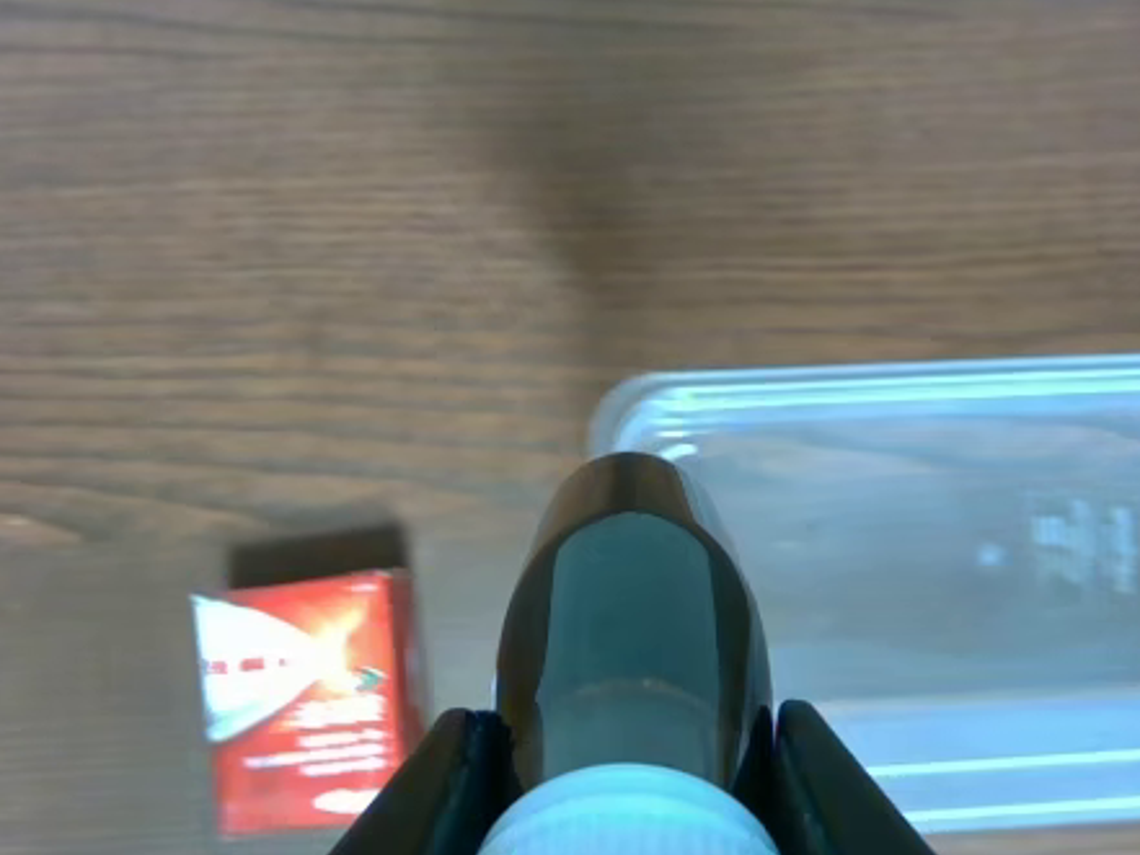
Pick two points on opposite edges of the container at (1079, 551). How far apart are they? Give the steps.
Physical size ≈ 18.7 cm
Edge pixels: (1006, 362), (1024, 824)
Apparent size = √((1024 - 1006)² + (824 - 362)²) = 462 px
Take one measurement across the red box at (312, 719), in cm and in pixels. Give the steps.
Physical size ≈ 8.4 cm
Edge pixels: (300, 583), (323, 825)
Apparent size = √((323 - 300)² + (825 - 583)²) = 243 px
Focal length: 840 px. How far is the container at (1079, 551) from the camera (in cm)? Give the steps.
Distance = focal length · physical size / apparent size = 840 · 18.7 / 462 = 34.0 cm
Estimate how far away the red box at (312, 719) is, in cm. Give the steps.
Distance = focal length · physical size / apparent size = 840 · 8.4 / 243 = 29.0 cm
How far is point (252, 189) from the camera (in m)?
0.336
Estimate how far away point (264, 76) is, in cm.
33.9
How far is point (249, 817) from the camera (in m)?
0.290
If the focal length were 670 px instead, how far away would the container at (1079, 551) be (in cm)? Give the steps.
Distance = focal length · physical size / apparent size = 670 · 18.7 / 462 = 27.1 cm
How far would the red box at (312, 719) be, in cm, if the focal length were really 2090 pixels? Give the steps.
Distance = focal length · physical size / apparent size = 2090 · 8.4 / 243 = 72.2 cm
